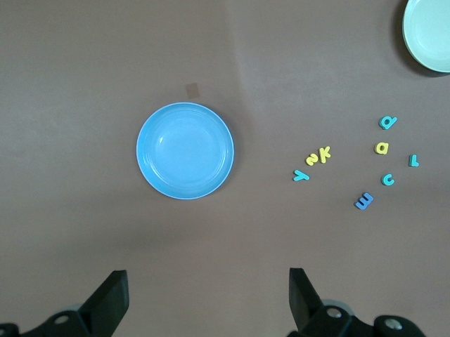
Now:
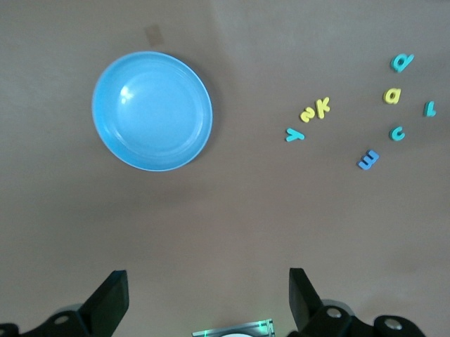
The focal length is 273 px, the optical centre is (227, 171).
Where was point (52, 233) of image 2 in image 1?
[80, 251]
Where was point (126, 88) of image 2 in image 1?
[164, 129]
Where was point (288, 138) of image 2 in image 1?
[295, 178]
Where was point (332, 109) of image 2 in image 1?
[333, 156]
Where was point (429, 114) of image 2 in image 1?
[413, 165]
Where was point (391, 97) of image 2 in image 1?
[381, 149]
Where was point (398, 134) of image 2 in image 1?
[388, 180]
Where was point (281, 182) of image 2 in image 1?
[288, 217]
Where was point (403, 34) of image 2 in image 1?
[388, 101]
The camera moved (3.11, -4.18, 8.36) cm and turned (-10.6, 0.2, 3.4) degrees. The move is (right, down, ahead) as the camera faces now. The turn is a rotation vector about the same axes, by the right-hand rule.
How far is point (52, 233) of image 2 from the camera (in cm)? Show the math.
Same point in image 1: (80, 251)
Lens distortion: small
Without the rotation = (80, 251) rotated by (10.6, -0.2, -3.4) degrees = (88, 207)
Parallax in x = 88 - 52 = 36 px
Pixels from centre = 88 - 227 = -139 px
Depth = (focal length * move right - pixels from centre * move ahead) / parallax = (273 * 3.11 - (-139) * 8.36) / 36 = (849.03 - (-1162.04)) / 36 = 2011.07 / 36 = 55.9 cm
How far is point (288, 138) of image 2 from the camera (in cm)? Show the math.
Same point in image 1: (295, 178)
Lens distortion: small
Without the rotation = (295, 178) rotated by (10.6, -0.2, -3.4) degrees = (294, 123)
Parallax in y = 123 - 138 = -15 px
Pixels from centre = 123 - 171 = -48 px
Depth = (focal length * move down - pixels from centre * move ahead) / parallax = (273 * (-4.18) - (-48) * 8.36) / (-15) = (-1141.14 - (-401.28)) / (-15) = -739.86 / (-15) = 49.3 cm
